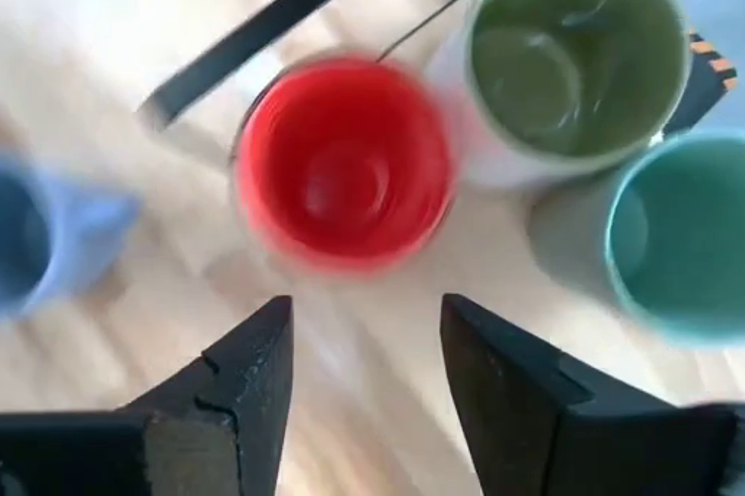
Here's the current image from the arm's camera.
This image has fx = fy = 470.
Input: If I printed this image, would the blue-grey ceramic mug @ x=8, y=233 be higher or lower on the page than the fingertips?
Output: higher
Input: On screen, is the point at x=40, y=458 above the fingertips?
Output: no
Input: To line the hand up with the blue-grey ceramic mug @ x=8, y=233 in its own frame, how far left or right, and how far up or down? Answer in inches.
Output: 8.7 to the left / 2.0 down
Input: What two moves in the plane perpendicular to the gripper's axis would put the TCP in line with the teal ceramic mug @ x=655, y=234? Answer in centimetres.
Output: 17.8 to the right / 3.8 down
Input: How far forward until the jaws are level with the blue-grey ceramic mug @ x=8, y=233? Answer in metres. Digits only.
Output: 0.194
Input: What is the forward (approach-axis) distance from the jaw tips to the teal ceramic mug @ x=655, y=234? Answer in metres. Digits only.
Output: 0.156
